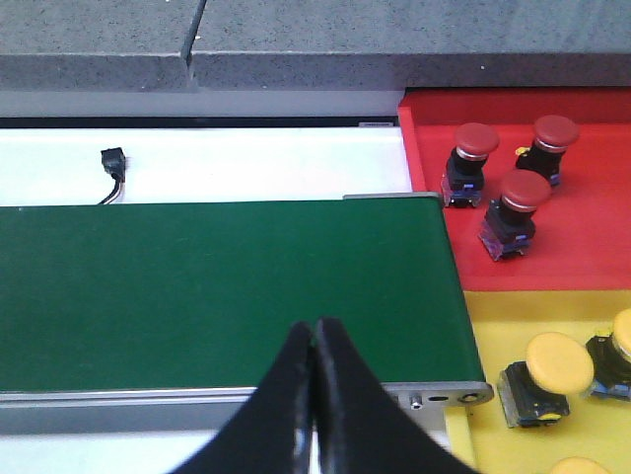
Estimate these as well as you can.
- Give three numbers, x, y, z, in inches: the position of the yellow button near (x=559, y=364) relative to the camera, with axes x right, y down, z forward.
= [5.6, 3.2, 11.2]
